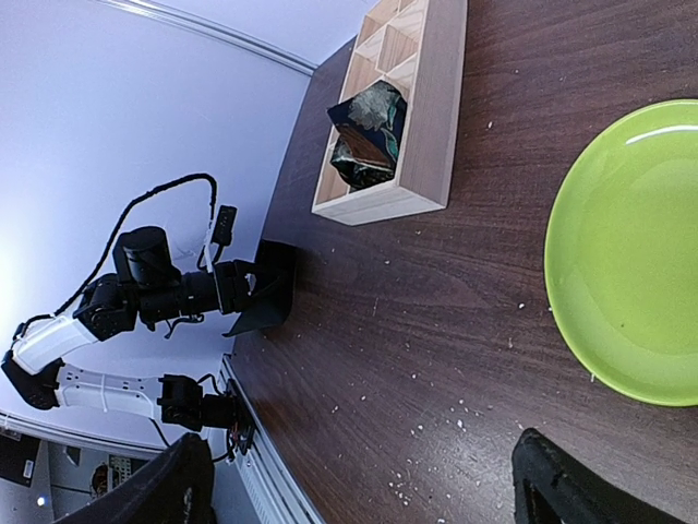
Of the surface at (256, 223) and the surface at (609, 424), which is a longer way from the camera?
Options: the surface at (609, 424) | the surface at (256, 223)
the surface at (256, 223)
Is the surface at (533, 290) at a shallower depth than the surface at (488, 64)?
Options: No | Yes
Yes
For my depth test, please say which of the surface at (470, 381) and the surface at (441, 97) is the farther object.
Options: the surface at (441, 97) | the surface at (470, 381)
the surface at (441, 97)
